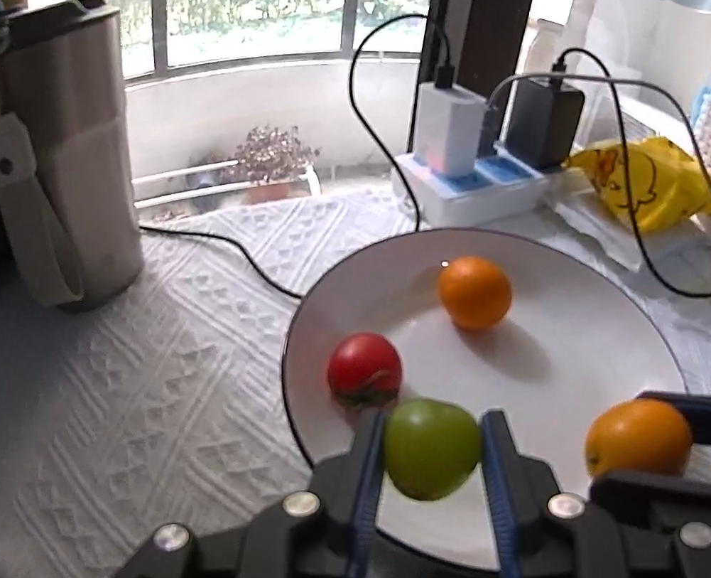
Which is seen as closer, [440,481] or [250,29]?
[440,481]

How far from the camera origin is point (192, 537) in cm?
6.8

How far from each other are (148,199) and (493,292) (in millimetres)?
1703

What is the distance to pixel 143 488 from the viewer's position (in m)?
0.148

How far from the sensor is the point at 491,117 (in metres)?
0.300

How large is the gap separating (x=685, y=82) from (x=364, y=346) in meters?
1.889

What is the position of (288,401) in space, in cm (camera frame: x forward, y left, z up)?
(15.0, 2.5, -3.9)

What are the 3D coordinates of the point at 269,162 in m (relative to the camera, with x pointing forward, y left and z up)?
(1.572, 0.333, 0.473)

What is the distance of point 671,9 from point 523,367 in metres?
1.825

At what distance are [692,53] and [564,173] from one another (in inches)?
61.55

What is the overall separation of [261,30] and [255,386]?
1.738m

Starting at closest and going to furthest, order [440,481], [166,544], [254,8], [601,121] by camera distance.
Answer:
1. [166,544]
2. [440,481]
3. [254,8]
4. [601,121]

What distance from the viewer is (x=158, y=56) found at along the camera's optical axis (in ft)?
4.584

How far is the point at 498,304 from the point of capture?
0.196 meters

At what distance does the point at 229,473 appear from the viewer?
0.157 metres

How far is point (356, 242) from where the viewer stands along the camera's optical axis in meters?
0.274

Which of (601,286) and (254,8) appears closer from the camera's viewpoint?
(601,286)

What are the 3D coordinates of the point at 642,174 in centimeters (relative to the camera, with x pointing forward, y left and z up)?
(24.6, -19.4, 8.4)

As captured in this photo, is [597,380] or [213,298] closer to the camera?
[597,380]

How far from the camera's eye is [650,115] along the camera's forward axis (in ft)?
5.308

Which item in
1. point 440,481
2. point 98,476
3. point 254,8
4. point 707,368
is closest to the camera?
point 440,481

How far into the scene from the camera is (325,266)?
25.5cm

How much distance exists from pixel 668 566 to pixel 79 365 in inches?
9.56
